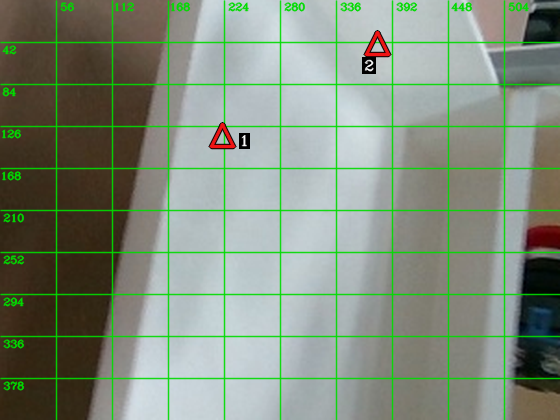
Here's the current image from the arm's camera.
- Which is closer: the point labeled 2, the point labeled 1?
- The point labeled 1.
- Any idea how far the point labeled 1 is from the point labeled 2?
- 112 millimetres.
